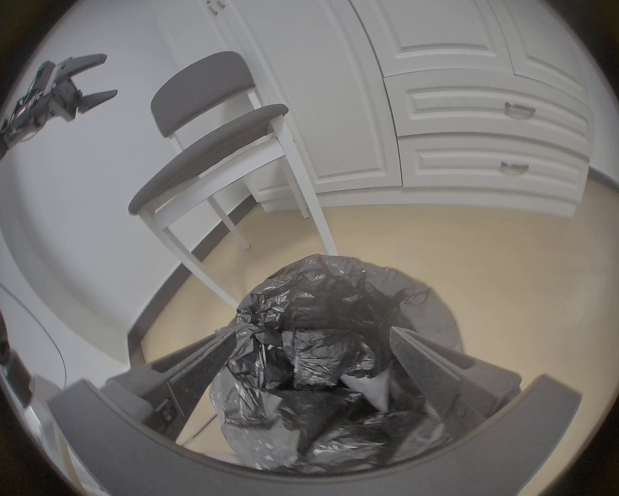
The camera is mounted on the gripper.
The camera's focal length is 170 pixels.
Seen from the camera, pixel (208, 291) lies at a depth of 68.3 centimeters.
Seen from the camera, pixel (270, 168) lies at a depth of 75.7 centimeters.
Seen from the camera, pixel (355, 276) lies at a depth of 17.9 centimeters.
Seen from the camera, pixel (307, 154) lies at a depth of 62.3 centimeters.
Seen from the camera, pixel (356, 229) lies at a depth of 60.9 centimeters.
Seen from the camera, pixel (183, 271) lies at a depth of 82.3 centimeters.
